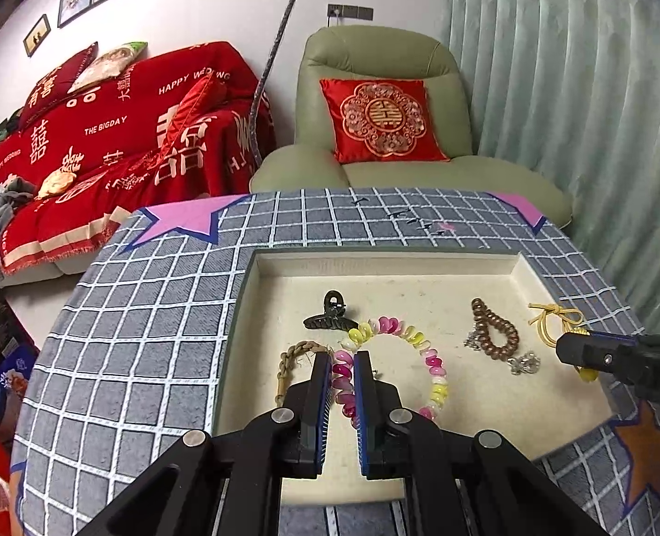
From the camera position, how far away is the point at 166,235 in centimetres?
35.5

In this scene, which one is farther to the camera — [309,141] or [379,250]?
[309,141]

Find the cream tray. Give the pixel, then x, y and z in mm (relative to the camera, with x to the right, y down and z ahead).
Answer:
[387,258], at (55, -9, 274)

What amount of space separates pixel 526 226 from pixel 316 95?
92.9 cm

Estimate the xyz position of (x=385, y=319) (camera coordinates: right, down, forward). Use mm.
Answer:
(29, 27, 148)

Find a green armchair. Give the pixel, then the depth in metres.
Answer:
[387, 61], 0.972 metres

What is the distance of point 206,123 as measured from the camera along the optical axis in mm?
690

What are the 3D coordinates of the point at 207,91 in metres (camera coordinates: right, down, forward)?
(-0.423, -0.609, 0.787)

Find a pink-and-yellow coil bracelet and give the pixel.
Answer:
(414, 340)

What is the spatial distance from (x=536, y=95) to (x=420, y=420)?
48.04 inches

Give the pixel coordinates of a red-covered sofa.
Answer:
(107, 127)

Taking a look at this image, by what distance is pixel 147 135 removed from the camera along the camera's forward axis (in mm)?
1104

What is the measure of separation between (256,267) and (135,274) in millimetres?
168

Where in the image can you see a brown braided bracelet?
(294, 356)

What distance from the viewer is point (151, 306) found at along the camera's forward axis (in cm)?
25.1

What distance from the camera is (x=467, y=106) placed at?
1086mm

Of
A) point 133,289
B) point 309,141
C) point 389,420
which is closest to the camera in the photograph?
point 389,420

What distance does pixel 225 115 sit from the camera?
2.517 ft

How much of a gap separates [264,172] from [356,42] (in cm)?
82.4

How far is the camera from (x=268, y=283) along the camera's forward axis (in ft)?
0.888

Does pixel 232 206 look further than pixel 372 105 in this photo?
No

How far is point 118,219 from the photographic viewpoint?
76.2 cm

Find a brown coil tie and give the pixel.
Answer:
(494, 336)
